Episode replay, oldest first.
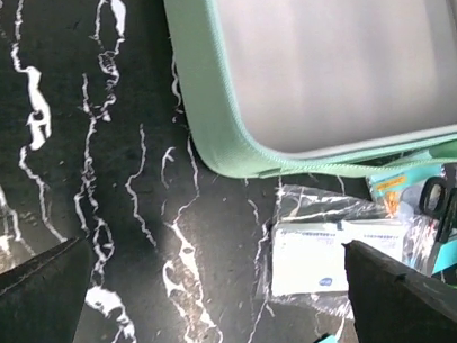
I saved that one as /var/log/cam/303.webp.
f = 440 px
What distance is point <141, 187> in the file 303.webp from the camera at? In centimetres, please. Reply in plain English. 29.1 cm from the camera.
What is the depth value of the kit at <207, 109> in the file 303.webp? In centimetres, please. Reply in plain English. Depth: 25.6 cm.
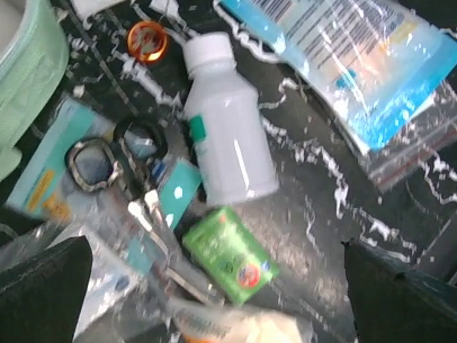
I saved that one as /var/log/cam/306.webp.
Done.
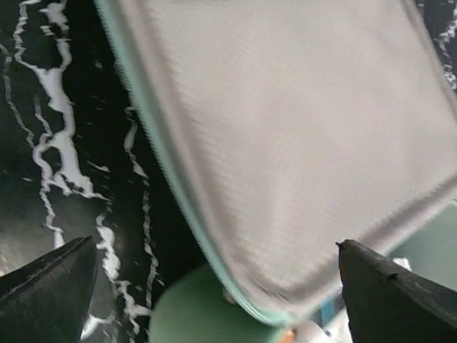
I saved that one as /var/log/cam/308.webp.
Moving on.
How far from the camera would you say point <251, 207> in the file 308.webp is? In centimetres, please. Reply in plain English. It's 18.4 cm away.
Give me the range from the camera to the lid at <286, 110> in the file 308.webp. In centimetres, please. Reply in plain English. The lid at <286, 110> in the file 308.webp sits about 21.4 cm away.
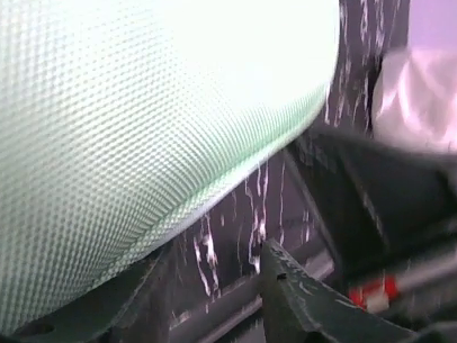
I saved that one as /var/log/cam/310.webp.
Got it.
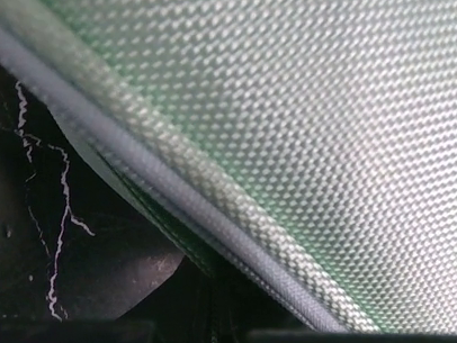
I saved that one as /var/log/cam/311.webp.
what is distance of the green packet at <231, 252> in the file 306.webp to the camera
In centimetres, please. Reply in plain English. I'd estimate 27.7 cm.
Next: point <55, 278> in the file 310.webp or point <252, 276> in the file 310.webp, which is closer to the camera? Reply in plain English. Point <55, 278> in the file 310.webp is nearer.
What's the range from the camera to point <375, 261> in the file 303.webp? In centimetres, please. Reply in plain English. Estimated at 12.0 cm.
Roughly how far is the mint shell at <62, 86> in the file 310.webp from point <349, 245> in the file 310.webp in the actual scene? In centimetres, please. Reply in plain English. Looks like 14.9 cm.
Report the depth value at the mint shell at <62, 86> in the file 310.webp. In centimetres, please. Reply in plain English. It's roughly 9.1 cm from the lens.
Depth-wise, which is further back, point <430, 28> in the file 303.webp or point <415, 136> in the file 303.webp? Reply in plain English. Point <430, 28> in the file 303.webp.
